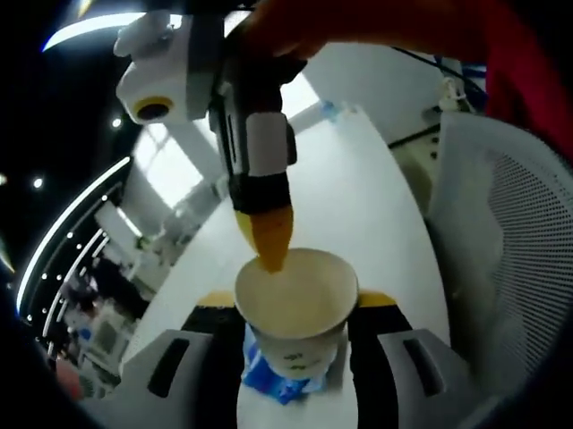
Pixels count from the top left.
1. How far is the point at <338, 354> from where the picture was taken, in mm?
198
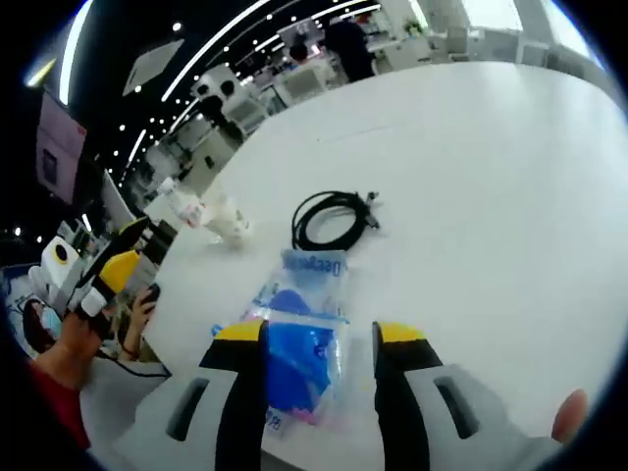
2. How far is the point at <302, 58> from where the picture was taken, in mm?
1844
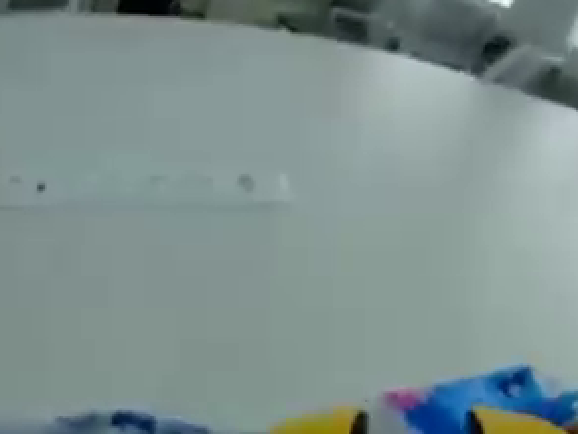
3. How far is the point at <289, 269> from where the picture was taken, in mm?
322
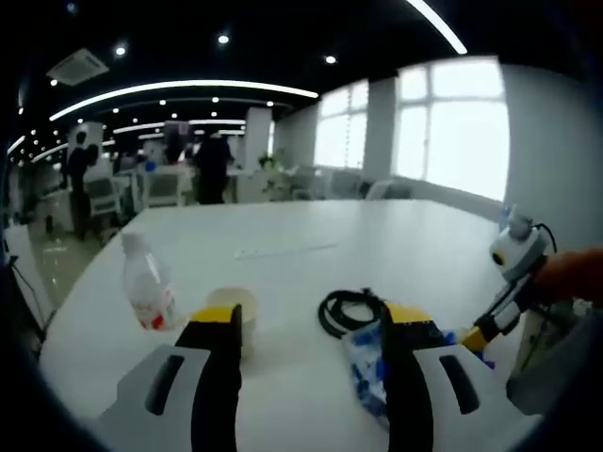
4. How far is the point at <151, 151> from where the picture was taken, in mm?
3824
